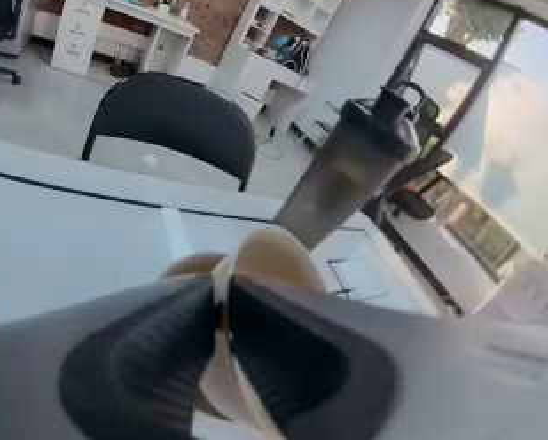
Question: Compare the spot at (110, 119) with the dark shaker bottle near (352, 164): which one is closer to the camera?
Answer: The dark shaker bottle near (352, 164).

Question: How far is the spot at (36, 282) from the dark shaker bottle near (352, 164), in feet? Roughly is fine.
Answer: About 1 foot.

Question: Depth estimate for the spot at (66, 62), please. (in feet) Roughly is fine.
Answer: About 5 feet.

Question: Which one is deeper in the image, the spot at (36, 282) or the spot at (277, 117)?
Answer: The spot at (277, 117).

